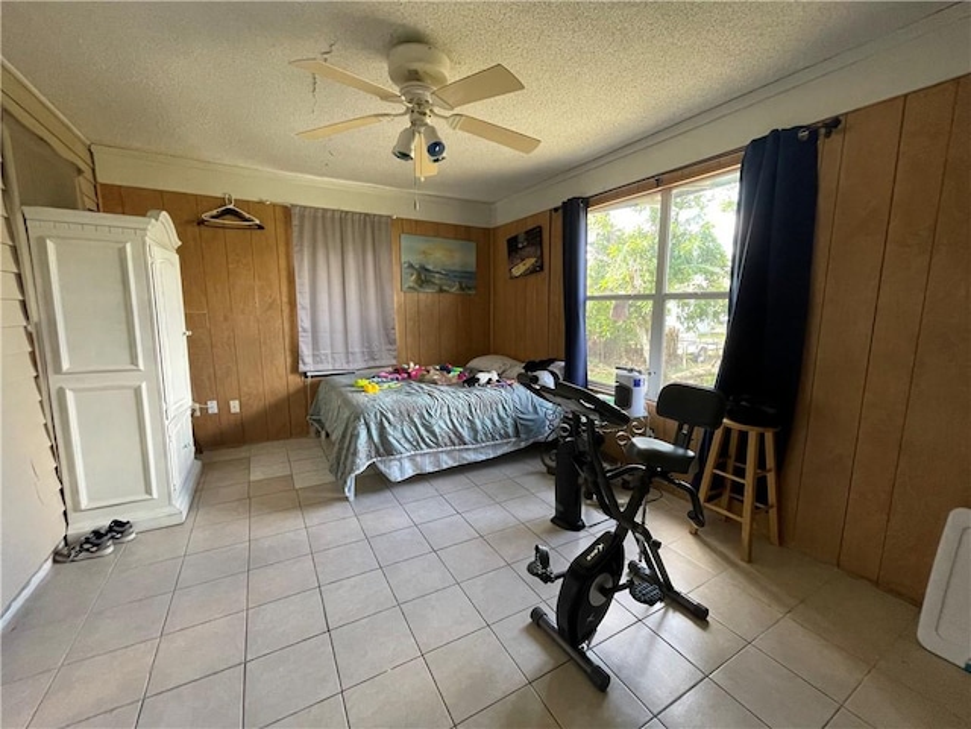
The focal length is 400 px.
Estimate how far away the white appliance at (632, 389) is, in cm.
277.9
